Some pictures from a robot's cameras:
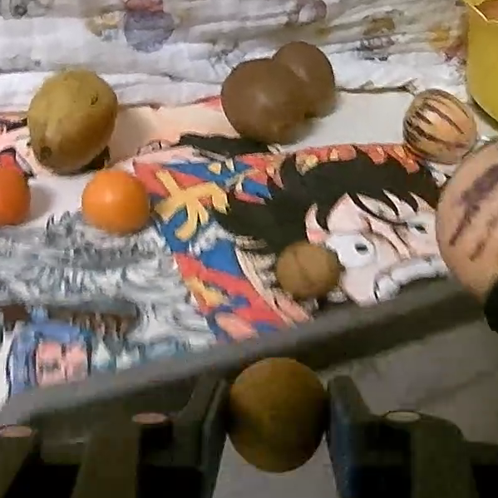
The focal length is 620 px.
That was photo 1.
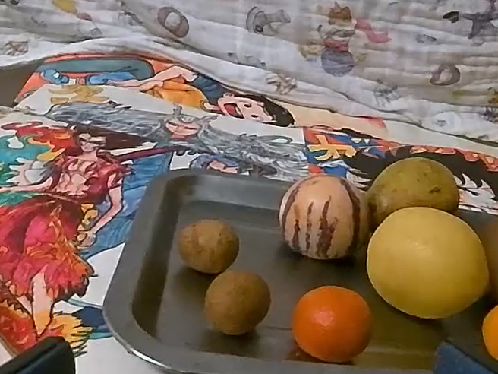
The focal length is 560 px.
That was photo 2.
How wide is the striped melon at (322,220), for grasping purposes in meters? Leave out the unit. 0.051
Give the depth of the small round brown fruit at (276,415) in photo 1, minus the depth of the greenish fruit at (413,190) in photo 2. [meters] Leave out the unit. -0.189
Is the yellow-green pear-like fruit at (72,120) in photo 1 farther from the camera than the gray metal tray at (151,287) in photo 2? Yes.
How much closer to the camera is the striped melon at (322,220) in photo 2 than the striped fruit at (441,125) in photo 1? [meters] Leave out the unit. 0.106
